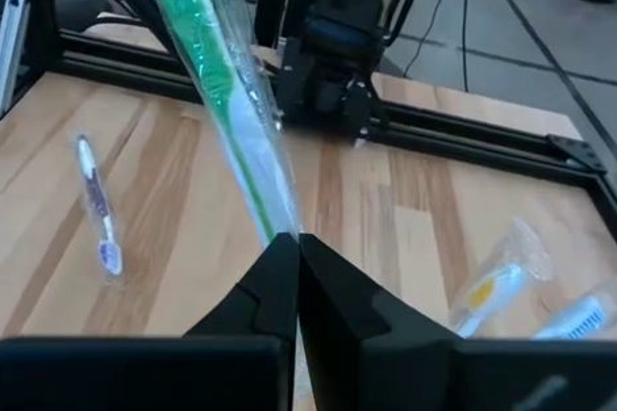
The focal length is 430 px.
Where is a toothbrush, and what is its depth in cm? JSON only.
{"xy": [493, 292], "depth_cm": 19.8}
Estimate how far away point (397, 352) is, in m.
0.048
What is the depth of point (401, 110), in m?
0.580
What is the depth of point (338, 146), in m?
0.537
